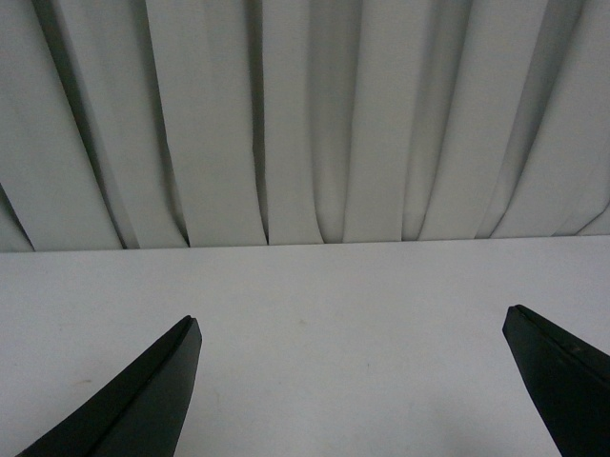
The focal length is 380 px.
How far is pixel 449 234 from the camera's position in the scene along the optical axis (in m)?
0.62

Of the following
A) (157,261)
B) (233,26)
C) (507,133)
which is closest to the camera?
(233,26)

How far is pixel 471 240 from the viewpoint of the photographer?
0.63 m

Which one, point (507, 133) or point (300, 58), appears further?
point (507, 133)

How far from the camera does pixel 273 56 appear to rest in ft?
1.40

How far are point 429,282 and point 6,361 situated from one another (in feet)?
1.75

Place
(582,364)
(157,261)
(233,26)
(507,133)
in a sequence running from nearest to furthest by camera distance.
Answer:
(582,364) → (233,26) → (507,133) → (157,261)

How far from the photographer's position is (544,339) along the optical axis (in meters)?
0.08

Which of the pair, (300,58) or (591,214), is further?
(591,214)

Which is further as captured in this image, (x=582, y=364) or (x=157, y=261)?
(x=157, y=261)

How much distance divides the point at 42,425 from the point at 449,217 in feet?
1.87

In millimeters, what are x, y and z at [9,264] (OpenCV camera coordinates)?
(-457, 48, 580)

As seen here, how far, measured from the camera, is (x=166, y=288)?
0.53m

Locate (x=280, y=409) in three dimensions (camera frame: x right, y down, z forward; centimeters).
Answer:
(-2.4, 17.4, 37.2)

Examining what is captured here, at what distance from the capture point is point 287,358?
0.43m

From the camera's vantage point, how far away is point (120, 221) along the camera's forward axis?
591 millimetres

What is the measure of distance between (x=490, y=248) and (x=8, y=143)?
71.6cm

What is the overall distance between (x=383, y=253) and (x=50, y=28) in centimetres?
53.3

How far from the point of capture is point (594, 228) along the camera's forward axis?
25.19 inches

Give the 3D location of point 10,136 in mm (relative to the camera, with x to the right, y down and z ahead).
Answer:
(-383, -125, 487)

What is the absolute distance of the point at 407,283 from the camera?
0.54 metres

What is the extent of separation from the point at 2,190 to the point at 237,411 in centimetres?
47.9

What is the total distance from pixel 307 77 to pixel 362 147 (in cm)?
11.7
